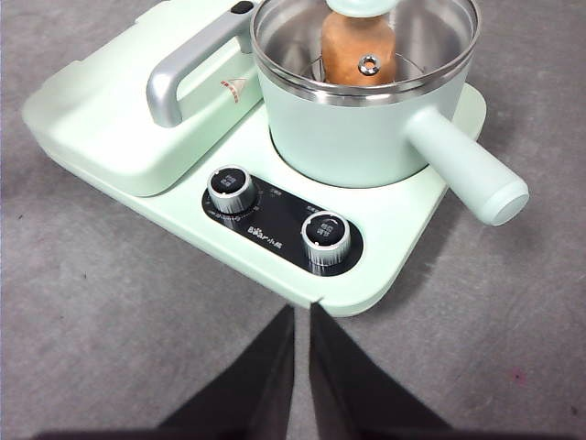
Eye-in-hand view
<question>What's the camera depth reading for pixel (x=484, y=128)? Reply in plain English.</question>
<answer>Relative to the camera, pixel (x=484, y=128) sits at a depth of 422 mm.</answer>
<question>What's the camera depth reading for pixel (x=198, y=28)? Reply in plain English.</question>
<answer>Relative to the camera, pixel (x=198, y=28) sits at a depth of 411 mm.</answer>
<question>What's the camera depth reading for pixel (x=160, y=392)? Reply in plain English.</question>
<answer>Relative to the camera, pixel (x=160, y=392) sits at a depth of 297 mm.</answer>
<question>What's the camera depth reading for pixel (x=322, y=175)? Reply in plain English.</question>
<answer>Relative to the camera, pixel (x=322, y=175) sits at a depth of 320 mm.</answer>
